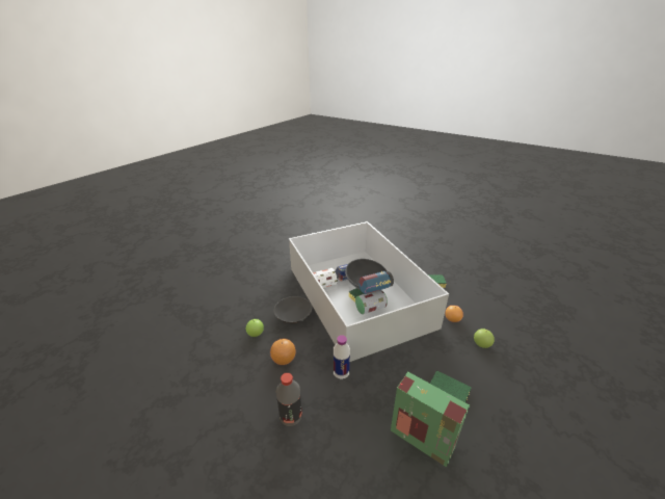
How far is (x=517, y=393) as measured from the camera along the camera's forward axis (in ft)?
3.515

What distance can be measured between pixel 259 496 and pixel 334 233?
1.057 meters

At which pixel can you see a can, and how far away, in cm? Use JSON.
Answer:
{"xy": [371, 301], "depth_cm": 133.8}

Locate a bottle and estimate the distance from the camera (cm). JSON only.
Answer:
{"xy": [341, 358], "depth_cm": 106.6}

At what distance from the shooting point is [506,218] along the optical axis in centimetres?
207.6

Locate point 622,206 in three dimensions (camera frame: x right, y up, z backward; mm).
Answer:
(1873, 278, -2221)

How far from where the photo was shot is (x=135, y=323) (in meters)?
1.332

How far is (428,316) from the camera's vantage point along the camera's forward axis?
1.233m

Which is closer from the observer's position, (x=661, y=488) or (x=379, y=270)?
(x=661, y=488)

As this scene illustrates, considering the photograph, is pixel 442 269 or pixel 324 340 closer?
pixel 324 340

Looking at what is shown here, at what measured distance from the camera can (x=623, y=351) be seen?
3.969 feet

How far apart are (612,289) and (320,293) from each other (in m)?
1.288

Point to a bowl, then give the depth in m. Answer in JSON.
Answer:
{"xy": [293, 309], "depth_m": 1.394}

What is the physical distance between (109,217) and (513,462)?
91.15 inches

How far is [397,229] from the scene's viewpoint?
6.460ft

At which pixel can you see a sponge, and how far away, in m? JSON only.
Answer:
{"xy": [451, 386], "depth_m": 1.066}

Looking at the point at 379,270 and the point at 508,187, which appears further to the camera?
the point at 508,187

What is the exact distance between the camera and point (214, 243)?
1.838m

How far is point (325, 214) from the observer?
2.129 metres

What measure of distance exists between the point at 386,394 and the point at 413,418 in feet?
0.621

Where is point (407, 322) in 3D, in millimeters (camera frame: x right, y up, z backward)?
(263, -255, -1201)
